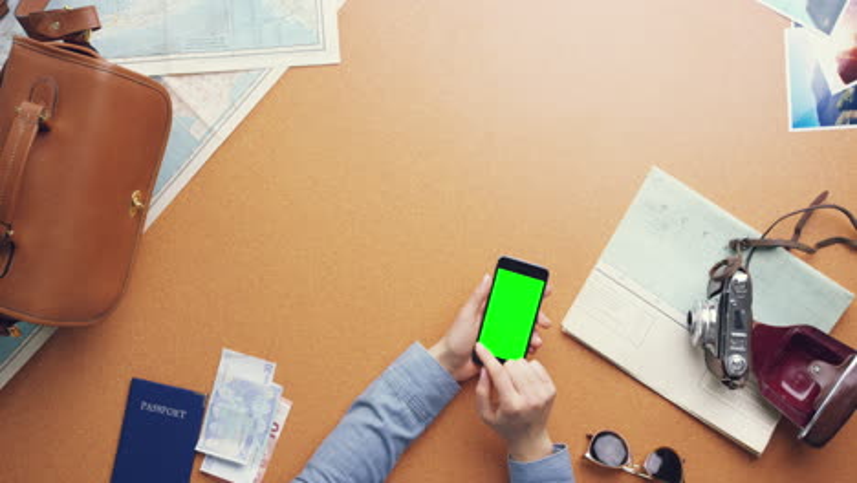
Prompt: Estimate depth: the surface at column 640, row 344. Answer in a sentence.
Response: Its depth is about 32.4 inches.

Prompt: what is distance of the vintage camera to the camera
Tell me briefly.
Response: Looks like 30.1 inches.

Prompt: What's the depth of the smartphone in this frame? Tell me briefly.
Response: Roughly 30.4 inches.

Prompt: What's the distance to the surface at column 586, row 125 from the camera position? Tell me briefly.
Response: About 33.5 inches from the camera.

